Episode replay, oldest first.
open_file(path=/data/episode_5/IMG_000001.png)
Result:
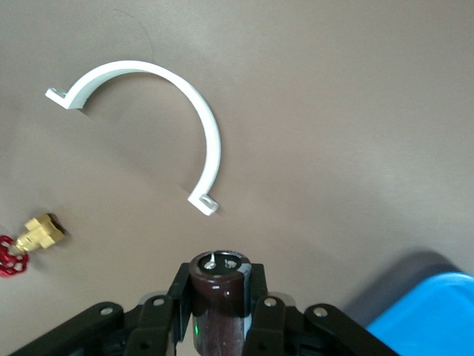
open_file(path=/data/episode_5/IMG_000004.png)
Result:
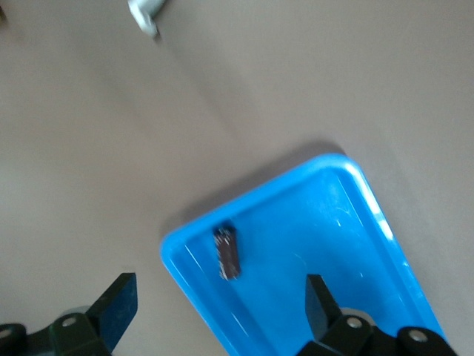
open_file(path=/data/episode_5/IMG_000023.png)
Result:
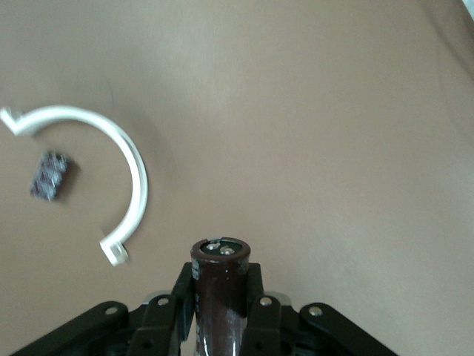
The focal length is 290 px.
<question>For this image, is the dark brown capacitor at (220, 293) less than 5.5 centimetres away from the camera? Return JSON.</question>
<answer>{"estimate": false}</answer>
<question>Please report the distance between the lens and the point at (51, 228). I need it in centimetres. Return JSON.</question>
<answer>{"estimate_cm": 33.4}</answer>
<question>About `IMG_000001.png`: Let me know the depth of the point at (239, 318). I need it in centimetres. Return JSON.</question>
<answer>{"estimate_cm": 13.5}</answer>
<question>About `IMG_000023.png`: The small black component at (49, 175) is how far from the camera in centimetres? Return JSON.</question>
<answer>{"estimate_cm": 30.4}</answer>
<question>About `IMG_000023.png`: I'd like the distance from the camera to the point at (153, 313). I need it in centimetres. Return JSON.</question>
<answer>{"estimate_cm": 10.9}</answer>
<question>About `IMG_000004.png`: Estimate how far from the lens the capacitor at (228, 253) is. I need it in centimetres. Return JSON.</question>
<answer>{"estimate_cm": 35.0}</answer>
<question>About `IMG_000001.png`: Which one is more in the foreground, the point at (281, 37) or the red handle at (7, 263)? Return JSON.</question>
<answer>{"estimate": "point at (281, 37)"}</answer>
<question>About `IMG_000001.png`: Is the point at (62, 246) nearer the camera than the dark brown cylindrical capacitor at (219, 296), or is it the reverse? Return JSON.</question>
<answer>{"estimate": "dark brown cylindrical capacitor at (219, 296)"}</answer>
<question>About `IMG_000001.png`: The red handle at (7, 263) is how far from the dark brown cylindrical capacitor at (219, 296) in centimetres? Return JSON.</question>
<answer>{"estimate_cm": 31.8}</answer>
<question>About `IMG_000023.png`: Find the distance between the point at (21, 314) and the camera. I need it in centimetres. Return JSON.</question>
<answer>{"estimate_cm": 34.8}</answer>
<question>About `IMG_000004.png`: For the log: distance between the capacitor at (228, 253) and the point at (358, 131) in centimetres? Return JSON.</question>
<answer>{"estimate_cm": 20.6}</answer>
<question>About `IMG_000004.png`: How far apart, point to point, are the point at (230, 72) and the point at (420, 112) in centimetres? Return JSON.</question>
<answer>{"estimate_cm": 20.8}</answer>
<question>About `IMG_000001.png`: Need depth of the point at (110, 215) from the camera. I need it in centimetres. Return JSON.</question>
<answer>{"estimate_cm": 32.5}</answer>
